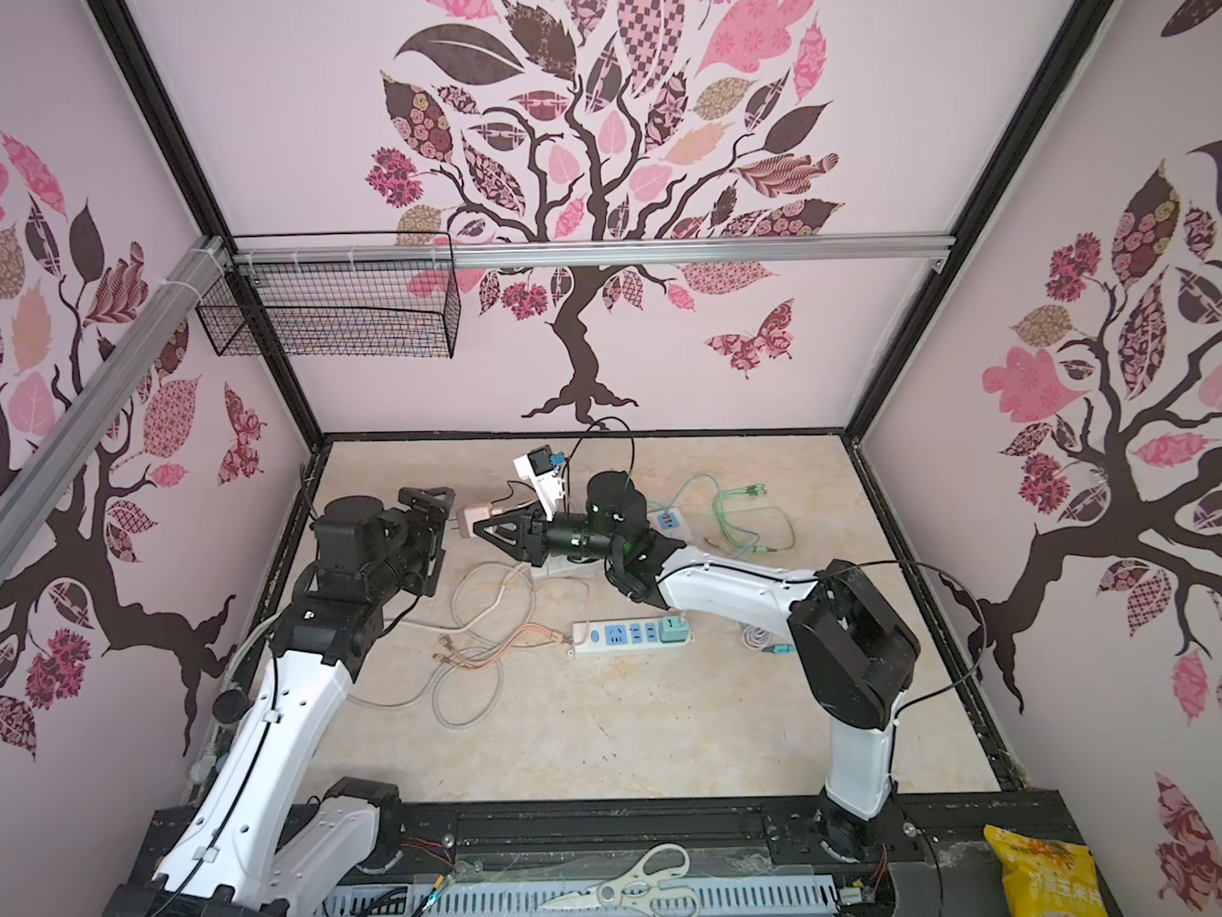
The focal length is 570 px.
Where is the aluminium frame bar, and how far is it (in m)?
(188, 282), 0.811 m
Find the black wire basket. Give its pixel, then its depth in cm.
(386, 294), 96.8 cm
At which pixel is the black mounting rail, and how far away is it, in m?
(762, 838), 0.759 m
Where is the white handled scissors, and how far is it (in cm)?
(651, 883), 71.9 cm
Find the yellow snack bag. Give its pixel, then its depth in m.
(1048, 885), 0.679 m
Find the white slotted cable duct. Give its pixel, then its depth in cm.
(477, 904), 71.2 cm
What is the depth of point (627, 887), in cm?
71.8
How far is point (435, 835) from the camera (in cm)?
74.9
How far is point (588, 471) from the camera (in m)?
1.169
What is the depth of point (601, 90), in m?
0.784
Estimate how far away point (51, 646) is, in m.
0.629
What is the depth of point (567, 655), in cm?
91.9
